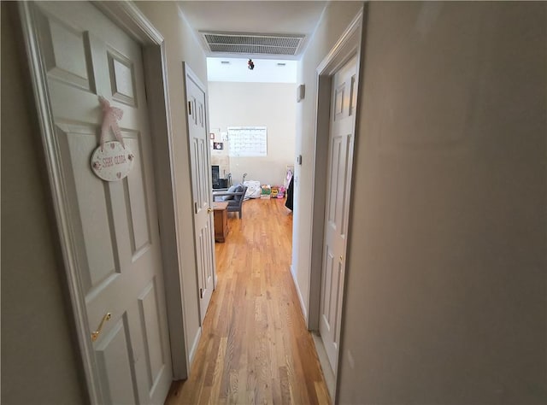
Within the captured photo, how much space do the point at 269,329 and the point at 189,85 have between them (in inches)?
79.5

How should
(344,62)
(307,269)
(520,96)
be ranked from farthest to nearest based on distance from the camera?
(307,269), (344,62), (520,96)

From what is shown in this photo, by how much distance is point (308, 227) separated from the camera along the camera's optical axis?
2.00 m

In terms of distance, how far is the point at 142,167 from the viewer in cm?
117

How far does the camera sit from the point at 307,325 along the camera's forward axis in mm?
2084

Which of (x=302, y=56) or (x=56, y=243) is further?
(x=302, y=56)

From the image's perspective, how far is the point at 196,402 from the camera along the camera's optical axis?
1495mm

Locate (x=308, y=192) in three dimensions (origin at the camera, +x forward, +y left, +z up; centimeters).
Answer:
(206, -29, 8)

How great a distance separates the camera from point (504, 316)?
1.47 feet

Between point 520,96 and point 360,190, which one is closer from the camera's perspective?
point 520,96

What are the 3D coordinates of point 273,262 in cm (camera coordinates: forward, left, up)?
(325, 1, -80)

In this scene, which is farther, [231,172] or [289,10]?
[231,172]

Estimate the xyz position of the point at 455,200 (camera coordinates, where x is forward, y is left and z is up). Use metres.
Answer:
(0.55, -0.41, 0.00)

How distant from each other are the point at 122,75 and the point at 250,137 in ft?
19.9

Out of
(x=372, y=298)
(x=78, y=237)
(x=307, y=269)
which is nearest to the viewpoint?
(x=78, y=237)

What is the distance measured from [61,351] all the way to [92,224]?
14.7 inches

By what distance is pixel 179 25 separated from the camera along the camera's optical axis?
1481 millimetres

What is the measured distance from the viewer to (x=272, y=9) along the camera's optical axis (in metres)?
1.50

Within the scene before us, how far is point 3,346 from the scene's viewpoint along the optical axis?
49cm

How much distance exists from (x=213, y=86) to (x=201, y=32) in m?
5.10

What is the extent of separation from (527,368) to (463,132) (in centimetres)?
45

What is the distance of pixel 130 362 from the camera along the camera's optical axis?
1.08m

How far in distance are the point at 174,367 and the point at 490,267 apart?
183 centimetres
